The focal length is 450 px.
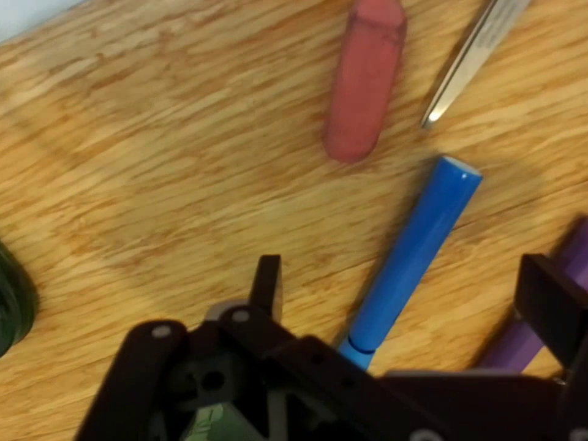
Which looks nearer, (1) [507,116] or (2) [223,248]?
(1) [507,116]

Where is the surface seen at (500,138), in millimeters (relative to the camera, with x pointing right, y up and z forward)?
(83, 33, 178)

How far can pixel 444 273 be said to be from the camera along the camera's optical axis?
203mm

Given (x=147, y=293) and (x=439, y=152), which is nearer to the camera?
(x=439, y=152)

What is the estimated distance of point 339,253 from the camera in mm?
202

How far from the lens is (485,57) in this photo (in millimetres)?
167

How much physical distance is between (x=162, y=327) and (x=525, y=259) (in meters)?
0.120

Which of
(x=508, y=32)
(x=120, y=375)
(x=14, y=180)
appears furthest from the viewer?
(x=14, y=180)

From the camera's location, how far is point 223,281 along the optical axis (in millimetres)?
209

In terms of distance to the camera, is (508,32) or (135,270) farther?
(135,270)

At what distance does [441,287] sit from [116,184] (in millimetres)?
151

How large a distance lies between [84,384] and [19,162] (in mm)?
118

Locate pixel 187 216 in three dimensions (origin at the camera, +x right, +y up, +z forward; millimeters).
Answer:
(-46, 2, 197)

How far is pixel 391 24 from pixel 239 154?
7.6 centimetres

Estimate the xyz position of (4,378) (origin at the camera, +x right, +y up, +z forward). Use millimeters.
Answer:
(-146, -80, 234)

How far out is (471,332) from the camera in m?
0.216

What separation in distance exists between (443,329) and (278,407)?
0.465ft

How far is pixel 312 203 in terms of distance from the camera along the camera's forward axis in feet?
0.633

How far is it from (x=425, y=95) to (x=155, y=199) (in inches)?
4.70

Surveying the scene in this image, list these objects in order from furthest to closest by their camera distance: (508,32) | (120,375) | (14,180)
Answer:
(14,180) → (508,32) → (120,375)

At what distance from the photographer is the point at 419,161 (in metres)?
0.184

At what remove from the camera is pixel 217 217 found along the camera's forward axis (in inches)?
7.74

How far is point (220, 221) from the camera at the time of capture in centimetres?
19.7
